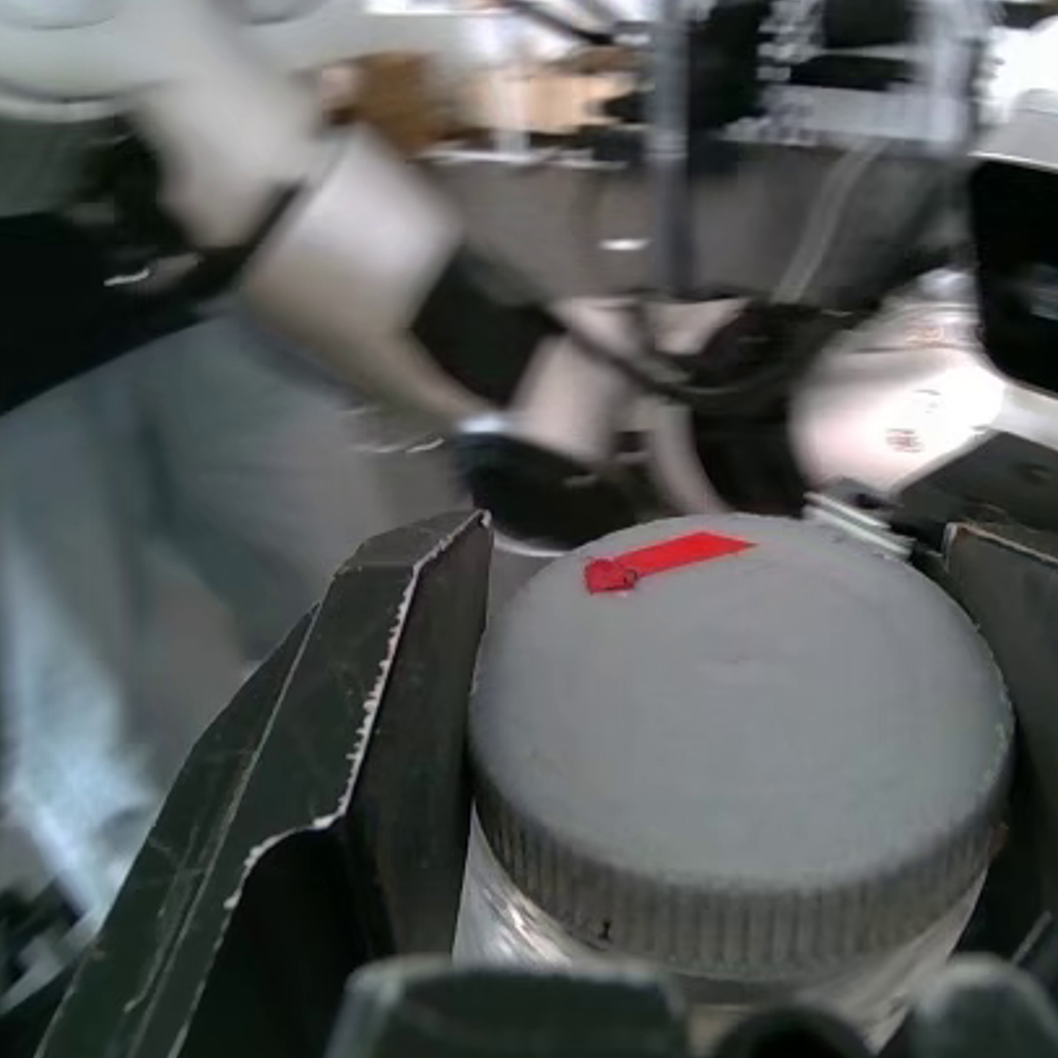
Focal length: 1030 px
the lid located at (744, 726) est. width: 42 mm.
